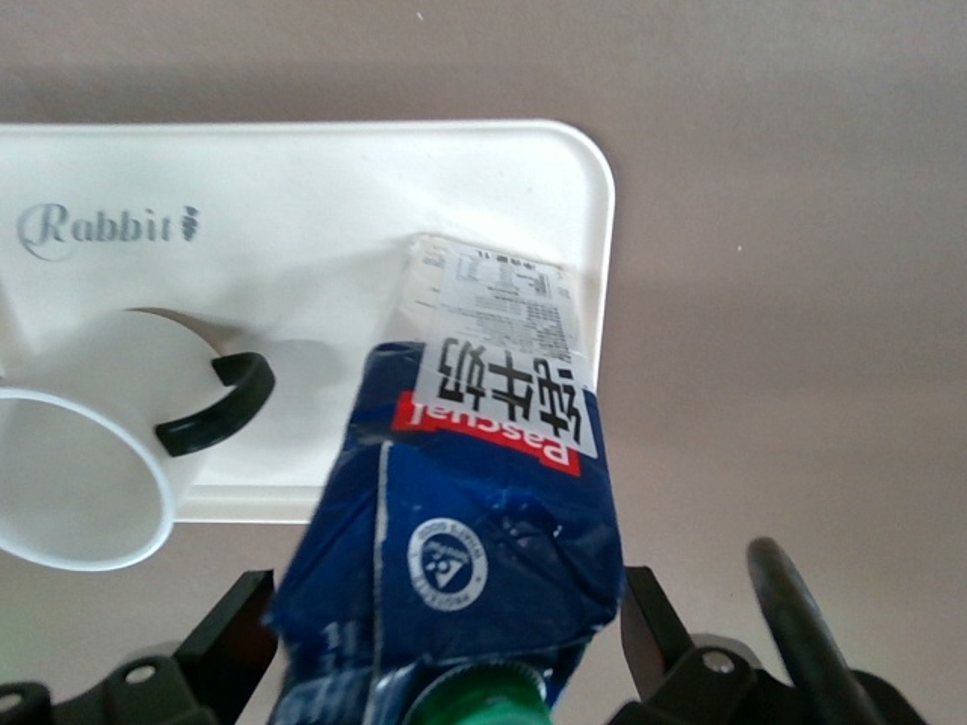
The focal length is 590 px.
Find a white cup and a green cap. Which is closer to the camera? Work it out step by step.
White cup: at (101, 422), depth: about 21.8 cm
Green cap: at (499, 694), depth: about 10.4 cm
Compare the depths: 10.4 < 21.8
Closer: green cap
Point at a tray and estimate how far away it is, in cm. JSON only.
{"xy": [263, 234], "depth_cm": 27.0}
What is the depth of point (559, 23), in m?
0.233
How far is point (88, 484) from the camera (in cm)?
27.4
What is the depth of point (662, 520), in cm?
36.1
